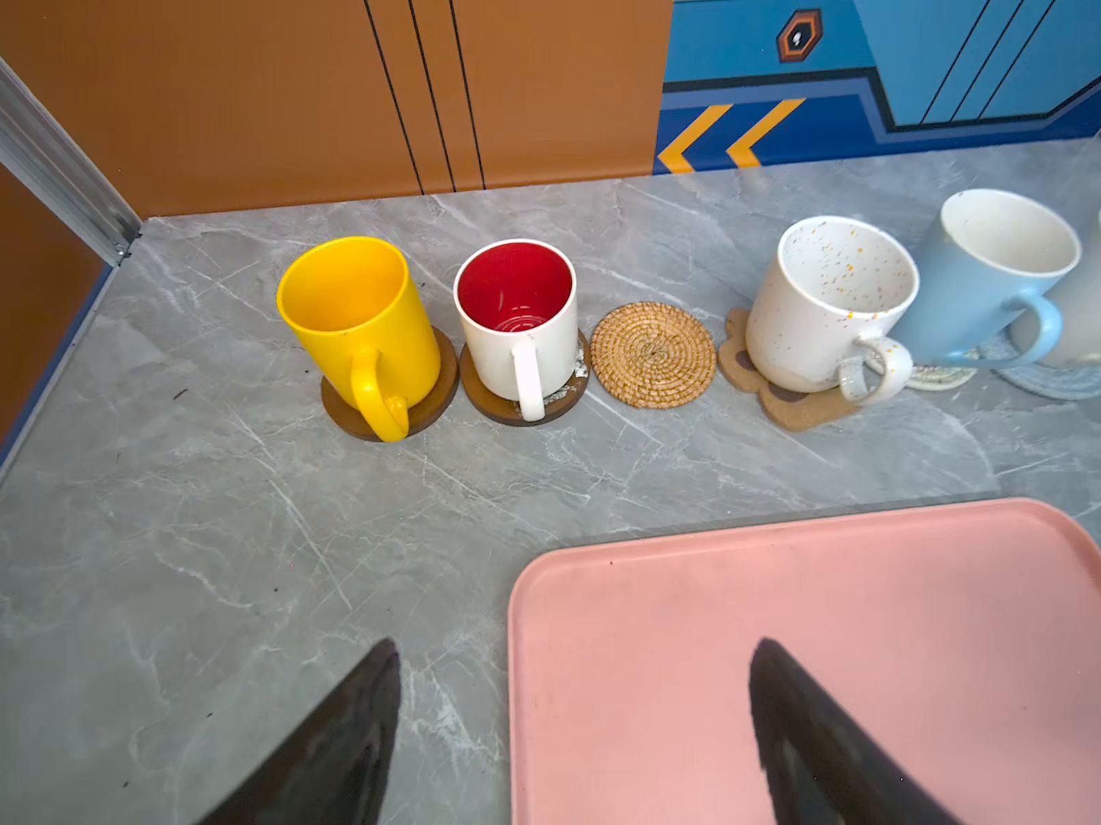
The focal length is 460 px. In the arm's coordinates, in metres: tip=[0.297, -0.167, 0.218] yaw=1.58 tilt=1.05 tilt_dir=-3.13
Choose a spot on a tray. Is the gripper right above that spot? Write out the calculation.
Tray: pixel (961, 617)
Going straight down, the gripper lands at: (574, 709)
Gap right in the image ≈ 0.242 m
Gap up in the image ≈ 0.043 m
Image right, in the arm's axes = (cos(yaw), sin(yaw)) = (cos(1.58), sin(1.58)) = (-0.009, 1.000)
Image up, in the arm's axes = (-sin(yaw), cos(yaw)) = (-1.000, -0.009)
Move = gap right × image right + gap up × image up = 0.242 × (-0.009, 1.000) + 0.043 × (-1.000, -0.009) = (-0.045, 0.242) m
Target = tip + move = (0.297, -0.167) + (-0.045, 0.242) = (0.252, 0.075) m
Length of the move = √((-0.045)² + 0.242²) = 0.246 m
Lined up (within 0.02 m)? 0.246 ≥ 0.02, so no
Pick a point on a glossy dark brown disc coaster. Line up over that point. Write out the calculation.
Glossy dark brown disc coaster: pixel (429, 408)
Going straight down, the gripper lands at: (574, 709)
Gap right in the image ≈ -0.111 m
Gap up in the image ≈ 0.189 m
Image right, in the arm's axes = (cos(yaw), sin(yaw)) = (cos(1.58), sin(1.58)) = (-0.009, 1.000)
Image up, in the arm's axes = (-sin(yaw), cos(yaw)) = (-1.000, -0.009)
Move = gap right × image right + gap up × image up = -0.111 × (-0.009, 1.000) + 0.189 × (-1.000, -0.009) = (-0.188, -0.113) m
Target = tip + move = (0.297, -0.167) + (-0.188, -0.113) = (0.109, -0.280) m
Length of the move = √((-0.188)² + (-0.113)²) = 0.219 m
Lined up to begin with (within 0.02 m)? 0.219 ≥ 0.02, so no
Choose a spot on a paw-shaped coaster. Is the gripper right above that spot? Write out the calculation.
Paw-shaped coaster: pixel (796, 410)
Going straight down, the gripper lands at: (574, 709)
Gap right in the image ≈ 0.176 m
Gap up in the image ≈ 0.183 m
Image right, in the arm's axes = (cos(yaw), sin(yaw)) = (cos(1.58), sin(1.58)) = (-0.009, 1.000)
Image up, in the arm's axes = (-sin(yaw), cos(yaw)) = (-1.000, -0.009)
Move = gap right × image right + gap up × image up = 0.176 × (-0.009, 1.000) + 0.183 × (-1.000, -0.009) = (-0.185, 0.174) m
Target = tip + move = (0.297, -0.167) + (-0.185, 0.174) = (0.112, 0.007) m
Length of the move = √((-0.185)² + 0.174²) = 0.254 m
Lined up (within 0.02 m)? 0.254 ≥ 0.02, so no
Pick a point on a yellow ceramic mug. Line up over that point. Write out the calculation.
Yellow ceramic mug: pixel (347, 296)
Going straight down, the gripper lands at: (574, 709)
Gap right in the image ≈ -0.161 m
Gap up in the image ≈ 0.237 m
Image right, in the arm's axes = (cos(yaw), sin(yaw)) = (cos(1.58), sin(1.58)) = (-0.009, 1.000)
Image up, in the arm's axes = (-sin(yaw), cos(yaw)) = (-1.000, -0.009)
Move = gap right × image right + gap up × image up = -0.161 × (-0.009, 1.000) + 0.237 × (-1.000, -0.009) = (-0.236, -0.163) m
Target = tip + move = (0.297, -0.167) + (-0.236, -0.163) = (0.061, -0.330) m
Length of the move = √((-0.236)² + (-0.163)²) = 0.287 m
Lined up to begin with (within 0.02 m)? 0.287 ≥ 0.02, so no
